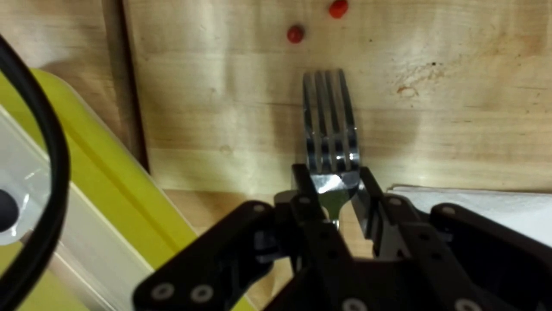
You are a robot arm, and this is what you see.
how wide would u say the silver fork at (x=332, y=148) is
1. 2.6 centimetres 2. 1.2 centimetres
1.
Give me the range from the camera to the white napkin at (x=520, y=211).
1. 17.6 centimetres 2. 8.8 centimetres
1.
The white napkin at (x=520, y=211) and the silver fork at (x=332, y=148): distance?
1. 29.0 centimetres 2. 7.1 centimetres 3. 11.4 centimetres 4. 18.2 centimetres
3.
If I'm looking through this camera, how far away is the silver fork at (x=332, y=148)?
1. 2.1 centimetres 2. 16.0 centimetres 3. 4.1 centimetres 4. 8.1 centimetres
2.
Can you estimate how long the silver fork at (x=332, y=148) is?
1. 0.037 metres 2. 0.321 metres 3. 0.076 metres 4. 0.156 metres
3.
